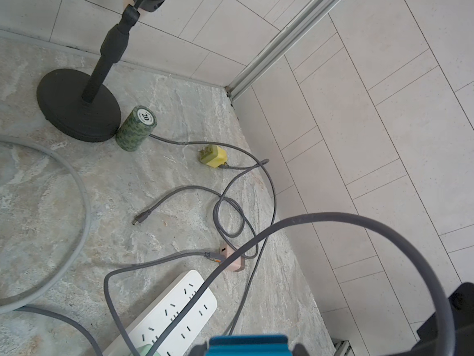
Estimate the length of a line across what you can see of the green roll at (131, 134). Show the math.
Actual span ≈ 7.4 cm
Endpoints: (122, 148), (149, 109)
Apparent span = √((149 − 122)² + (148 − 109)²) = 47 px
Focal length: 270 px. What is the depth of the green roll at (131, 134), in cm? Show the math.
Distance = focal length × actual span ÷ apparent span = 270 × 7.4 ÷ 47 = 42.5 cm
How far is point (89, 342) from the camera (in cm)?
31.9
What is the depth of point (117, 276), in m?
0.37
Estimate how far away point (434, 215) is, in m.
0.58
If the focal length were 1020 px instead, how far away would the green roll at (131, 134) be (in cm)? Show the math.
Distance = focal length × actual span ÷ apparent span = 1020 × 7.4 ÷ 47 = 160.6 cm
